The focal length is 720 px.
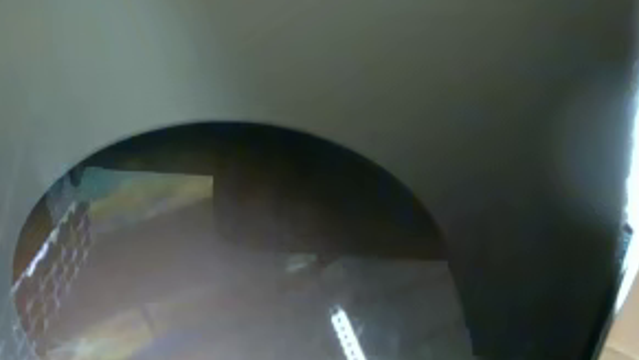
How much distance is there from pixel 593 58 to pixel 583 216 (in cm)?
1.7

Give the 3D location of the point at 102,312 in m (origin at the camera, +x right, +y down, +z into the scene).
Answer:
(-0.024, 0.015, 0.076)

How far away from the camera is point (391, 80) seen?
66 mm

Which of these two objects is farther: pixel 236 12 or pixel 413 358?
pixel 413 358

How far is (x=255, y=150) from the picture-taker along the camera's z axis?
0.225ft

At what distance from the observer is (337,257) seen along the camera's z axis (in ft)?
0.247

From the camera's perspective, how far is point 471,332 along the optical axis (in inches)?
3.19

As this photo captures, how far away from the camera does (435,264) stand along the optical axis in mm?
76

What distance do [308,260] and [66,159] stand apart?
2.7 centimetres

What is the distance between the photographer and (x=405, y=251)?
0.076 metres

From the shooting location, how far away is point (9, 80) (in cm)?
6.3

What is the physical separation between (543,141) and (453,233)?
0.013 meters

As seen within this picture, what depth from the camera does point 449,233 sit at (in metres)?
0.075

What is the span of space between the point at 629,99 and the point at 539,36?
11 millimetres

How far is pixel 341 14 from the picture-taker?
0.206ft

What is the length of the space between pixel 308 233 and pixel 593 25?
0.033m

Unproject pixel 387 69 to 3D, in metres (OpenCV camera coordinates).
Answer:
(0.006, -0.010, 0.066)

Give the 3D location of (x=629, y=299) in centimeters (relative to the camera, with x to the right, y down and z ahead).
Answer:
(36.7, 14.3, 89.6)
